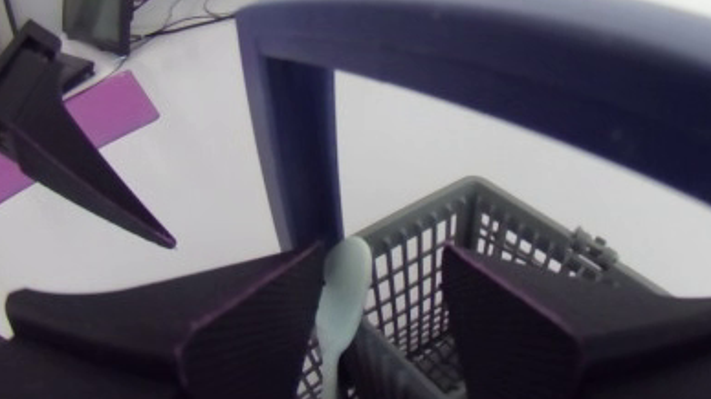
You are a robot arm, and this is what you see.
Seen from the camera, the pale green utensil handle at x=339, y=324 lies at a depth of 0.143 metres.
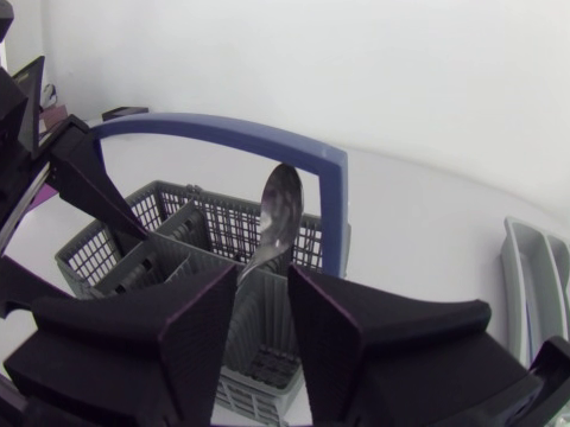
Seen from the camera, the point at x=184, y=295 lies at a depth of 0.060 metres.
